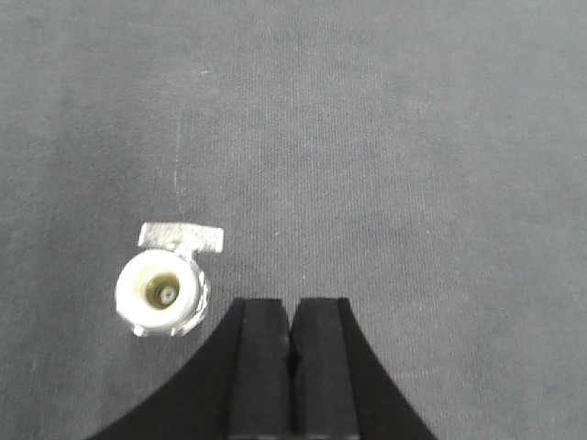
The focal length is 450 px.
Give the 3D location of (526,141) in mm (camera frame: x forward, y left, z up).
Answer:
(368, -197, 47)

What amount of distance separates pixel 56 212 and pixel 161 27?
0.160 meters

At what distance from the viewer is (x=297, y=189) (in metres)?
0.331

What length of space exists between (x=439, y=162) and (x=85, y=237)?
26.3 cm

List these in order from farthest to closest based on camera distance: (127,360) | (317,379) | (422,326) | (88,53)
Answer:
(88,53)
(422,326)
(127,360)
(317,379)

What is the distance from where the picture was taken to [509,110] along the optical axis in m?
0.375

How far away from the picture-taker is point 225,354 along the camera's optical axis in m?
0.085

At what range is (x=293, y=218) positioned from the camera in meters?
0.324

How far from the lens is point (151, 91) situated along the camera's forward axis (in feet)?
1.117

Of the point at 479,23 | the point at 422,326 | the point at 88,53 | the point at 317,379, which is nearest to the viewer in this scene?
the point at 317,379

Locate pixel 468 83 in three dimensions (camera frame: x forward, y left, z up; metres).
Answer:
(0.377, -0.153, 0.096)

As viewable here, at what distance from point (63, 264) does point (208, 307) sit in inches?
3.91

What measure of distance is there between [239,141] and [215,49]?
0.080 m

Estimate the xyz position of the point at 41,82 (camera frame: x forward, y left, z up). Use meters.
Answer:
(0.327, 0.171, 0.084)

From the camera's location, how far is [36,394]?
27.6 centimetres

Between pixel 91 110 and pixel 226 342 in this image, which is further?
pixel 91 110

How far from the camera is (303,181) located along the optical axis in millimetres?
333

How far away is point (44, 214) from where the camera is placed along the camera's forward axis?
0.310 m

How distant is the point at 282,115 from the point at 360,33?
103 millimetres

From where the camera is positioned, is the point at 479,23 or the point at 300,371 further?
the point at 479,23

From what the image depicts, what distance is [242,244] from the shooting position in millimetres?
316

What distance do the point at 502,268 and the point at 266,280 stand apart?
172 millimetres

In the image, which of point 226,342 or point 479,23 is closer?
point 226,342
